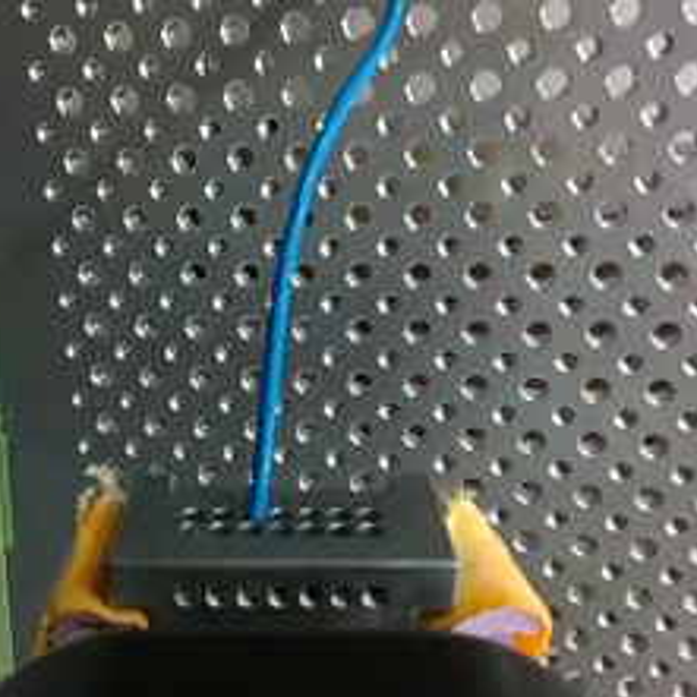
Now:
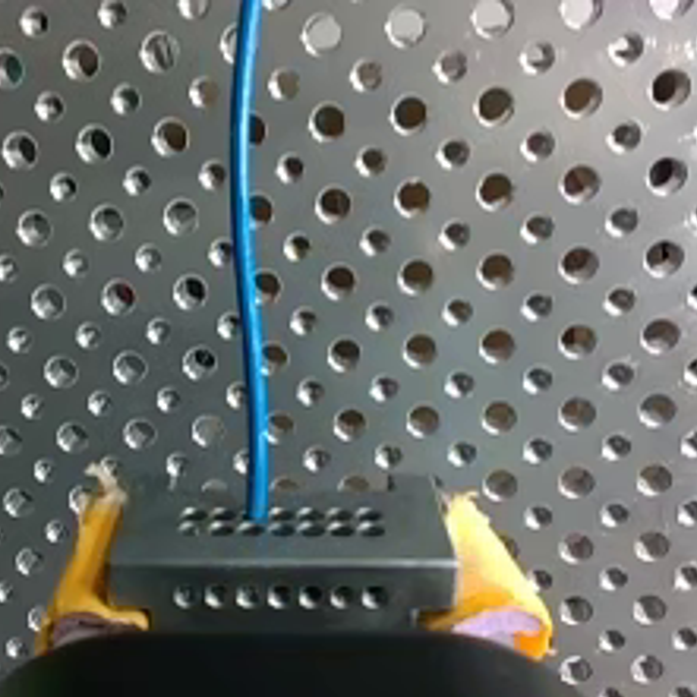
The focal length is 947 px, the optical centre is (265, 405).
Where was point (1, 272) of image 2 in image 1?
[224, 406]
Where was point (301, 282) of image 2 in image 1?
[443, 436]
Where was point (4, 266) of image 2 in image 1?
[227, 401]
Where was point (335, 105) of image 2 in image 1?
[482, 320]
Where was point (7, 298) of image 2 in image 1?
[227, 424]
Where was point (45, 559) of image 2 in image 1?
hidden
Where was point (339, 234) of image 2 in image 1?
[475, 407]
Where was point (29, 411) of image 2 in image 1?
hidden
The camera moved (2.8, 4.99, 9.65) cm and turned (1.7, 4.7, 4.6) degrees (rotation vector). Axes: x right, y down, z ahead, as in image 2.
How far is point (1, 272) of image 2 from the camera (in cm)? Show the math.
Same point in image 1: (224, 406)
Lens distortion: small
Without the rotation = (224, 406) rotated by (-1.7, -4.7, -4.6) degrees = (147, 441)
Shift in y = 441 − 272 = 169 px
Pixels from centre = 441 − 405 = 36 px
Depth = (focal length × move down − pixels from centre × move ahead) / shift = (947 × 4.99 − 36 × 9.65) / 169 = (4725.53 − 347.4) / 169 = 4378.13 / 169 = 25.9 cm
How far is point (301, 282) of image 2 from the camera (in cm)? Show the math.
Same point in image 1: (443, 436)
Lens distortion: small
Without the rotation = (443, 436) rotated by (-1.7, -4.7, -4.6) degrees = (367, 452)
Shift in y = 452 − 282 = 170 px
Pixels from centre = 452 − 405 = 47 px
Depth = (focal length × move down − pixels from centre × move ahead) / shift = (947 × 4.99 − 47 × 9.65) / 170 = (4725.53 − 453.55) / 170 = 4271.98 / 170 = 25.1 cm
